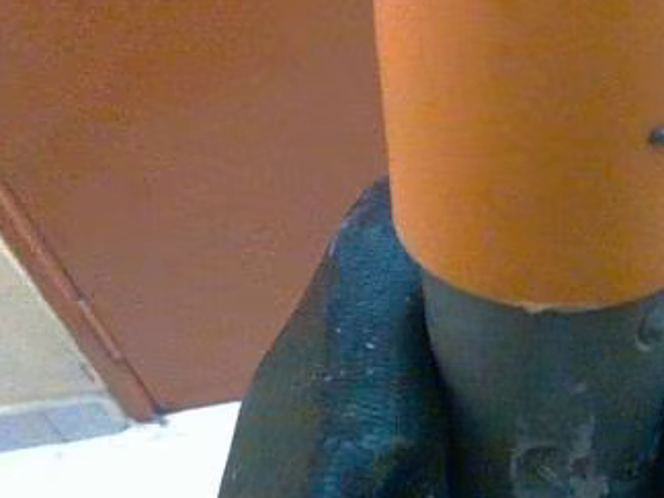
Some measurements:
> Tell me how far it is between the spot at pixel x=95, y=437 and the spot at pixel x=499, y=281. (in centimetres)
~111.8 centimeters
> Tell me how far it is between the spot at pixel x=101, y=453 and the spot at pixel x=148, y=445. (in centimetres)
~6.1 centimeters
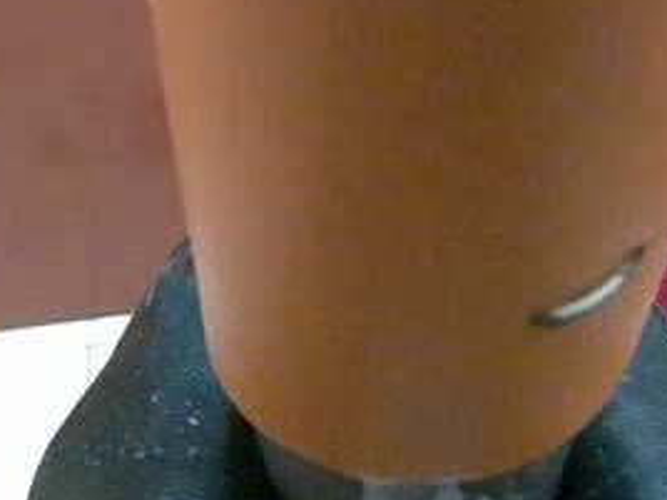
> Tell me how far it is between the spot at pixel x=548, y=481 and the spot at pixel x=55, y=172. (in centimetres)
~86.9 centimeters
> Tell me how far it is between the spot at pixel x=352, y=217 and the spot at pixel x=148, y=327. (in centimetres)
~2.3 centimeters
